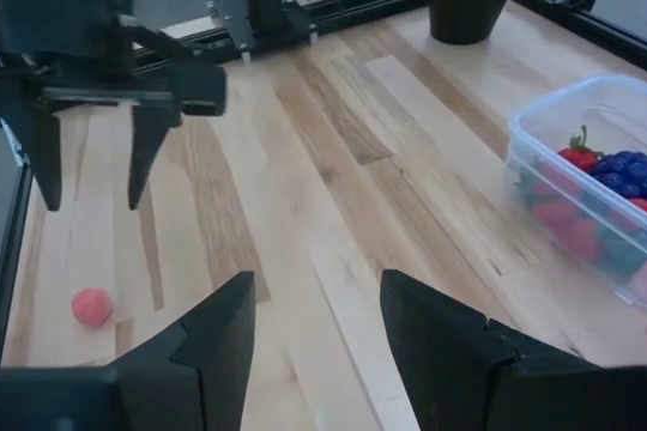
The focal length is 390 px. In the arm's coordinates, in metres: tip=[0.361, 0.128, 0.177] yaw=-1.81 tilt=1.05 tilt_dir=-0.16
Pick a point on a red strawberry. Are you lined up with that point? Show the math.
Red strawberry: at (576, 235)
Where the gripper would land if it went straight down: (333, 428)
Error right in the picture ≈ 0.197 m
Error up in the picture ≈ 0.124 m
Picture right, in the arm's axes = (cos(yaw), sin(yaw)) = (cos(-1.81), sin(-1.81)) = (-0.237, -0.972)
Picture up, in the arm's axes = (-sin(yaw), cos(yaw)) = (0.972, -0.237)
Move = error right × picture right + error up × picture up = 0.197 × (-0.237, -0.972) + 0.124 × (0.972, -0.237) = (0.074, -0.221) m
Goal = tip + move = (0.361, 0.128) + (0.074, -0.221) = (0.435, -0.093) m
Distance to move = √(0.074² + (-0.221)²) = 0.233 m
Lined up (within 0.02 m)? 0.233 ≥ 0.02, so no
